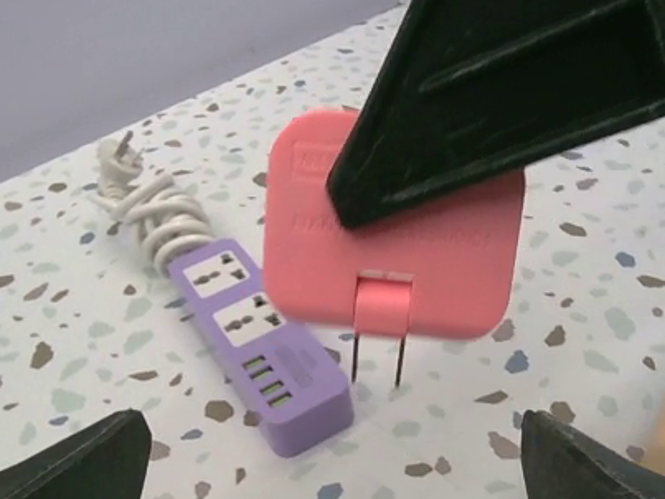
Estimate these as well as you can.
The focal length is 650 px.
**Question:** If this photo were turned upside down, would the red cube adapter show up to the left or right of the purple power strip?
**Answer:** Left

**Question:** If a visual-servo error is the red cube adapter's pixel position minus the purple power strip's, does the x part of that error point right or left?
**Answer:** Right

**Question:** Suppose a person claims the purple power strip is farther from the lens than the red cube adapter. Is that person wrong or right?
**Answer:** Right

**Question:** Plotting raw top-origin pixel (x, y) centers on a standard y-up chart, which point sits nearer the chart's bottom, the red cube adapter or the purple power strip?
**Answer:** The red cube adapter

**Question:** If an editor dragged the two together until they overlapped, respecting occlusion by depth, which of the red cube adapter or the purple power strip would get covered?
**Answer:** The purple power strip

